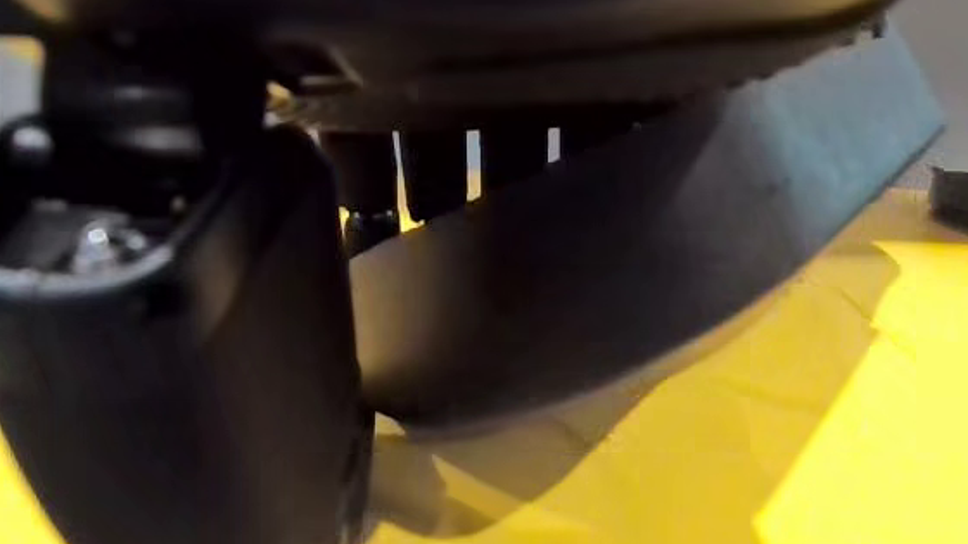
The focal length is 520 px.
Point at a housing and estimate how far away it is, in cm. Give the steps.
Position in the image: (626, 258)
Endpoints: (605, 145), (690, 340)
Apparent span = √((690 − 605)² + (340 − 145)²) = 213 px
Real span ≈ 3.0 cm
Depth = focal length × real span / apparent span = 520 × 3.0 / 213 = 7.3 cm
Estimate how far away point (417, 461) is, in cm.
12.0
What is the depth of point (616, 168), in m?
0.07
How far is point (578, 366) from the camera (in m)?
0.08
